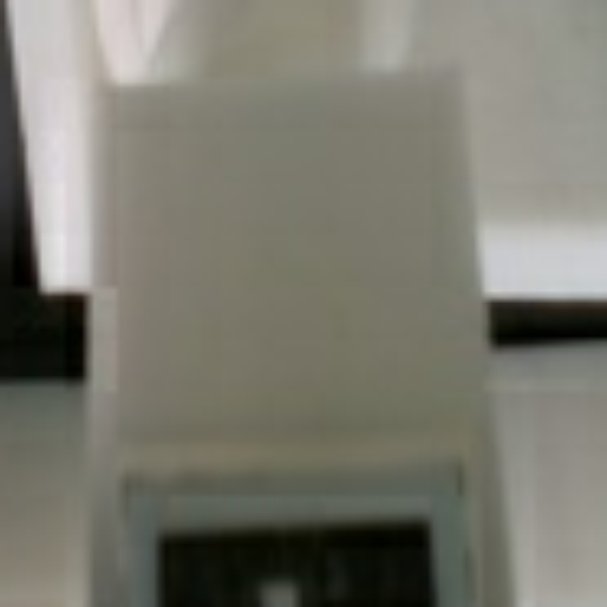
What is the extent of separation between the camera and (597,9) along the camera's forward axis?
0.138 metres

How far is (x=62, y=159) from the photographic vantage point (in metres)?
0.105

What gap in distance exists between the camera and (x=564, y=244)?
12.4 cm

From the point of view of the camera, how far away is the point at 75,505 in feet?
0.539

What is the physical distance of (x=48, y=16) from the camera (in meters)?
0.099

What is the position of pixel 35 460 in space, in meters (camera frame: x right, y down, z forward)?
(-0.044, 0.015, 0.167)

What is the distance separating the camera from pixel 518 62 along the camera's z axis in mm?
134

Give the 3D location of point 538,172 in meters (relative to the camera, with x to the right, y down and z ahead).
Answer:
(0.028, -0.009, 0.127)

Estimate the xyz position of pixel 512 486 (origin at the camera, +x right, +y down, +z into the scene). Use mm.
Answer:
(33, 16, 165)

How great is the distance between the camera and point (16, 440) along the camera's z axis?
169 mm

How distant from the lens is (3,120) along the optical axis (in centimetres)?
14.9

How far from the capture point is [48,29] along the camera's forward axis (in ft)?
0.326
